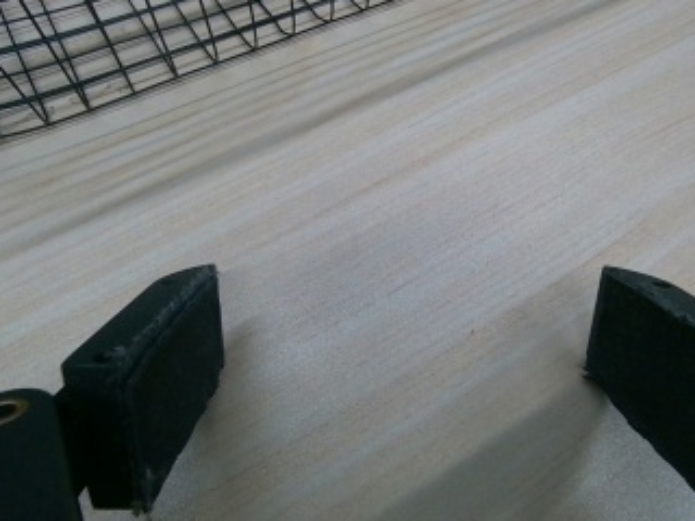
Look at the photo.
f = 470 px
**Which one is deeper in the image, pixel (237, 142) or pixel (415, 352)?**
pixel (237, 142)

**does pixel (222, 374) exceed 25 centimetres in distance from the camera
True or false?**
false

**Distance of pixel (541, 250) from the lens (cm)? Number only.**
11.9

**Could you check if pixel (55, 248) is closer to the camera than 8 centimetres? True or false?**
false

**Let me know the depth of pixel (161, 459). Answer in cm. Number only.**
6.9

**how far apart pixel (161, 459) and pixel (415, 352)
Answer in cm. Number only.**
5.8

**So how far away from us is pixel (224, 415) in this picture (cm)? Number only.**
10.3

